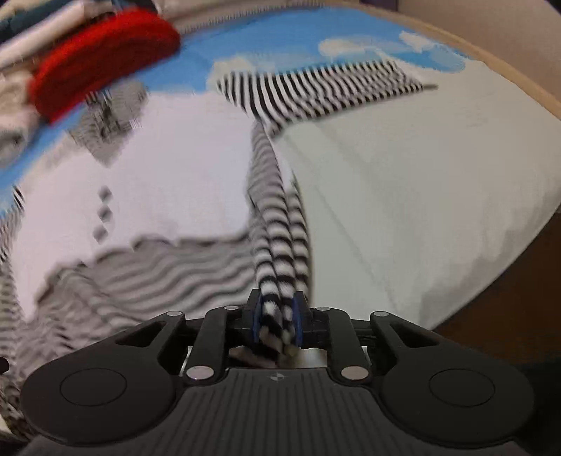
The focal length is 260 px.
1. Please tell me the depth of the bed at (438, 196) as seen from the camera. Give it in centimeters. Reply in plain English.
The bed at (438, 196) is at a depth of 24.3 cm.
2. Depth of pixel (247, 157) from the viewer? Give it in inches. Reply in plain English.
The camera sees pixel (247, 157) at a depth of 12.1 in.
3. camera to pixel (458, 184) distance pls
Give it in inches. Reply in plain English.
Relative to the camera, pixel (458, 184) sits at a depth of 9.8 in.
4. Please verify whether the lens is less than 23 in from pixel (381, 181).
Yep
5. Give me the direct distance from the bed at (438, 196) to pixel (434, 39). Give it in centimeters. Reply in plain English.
The bed at (438, 196) and pixel (434, 39) sit about 75.8 cm from each other.
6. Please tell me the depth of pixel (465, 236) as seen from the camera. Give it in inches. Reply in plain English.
Pixel (465, 236) lies at roughly 8.4 in from the camera.
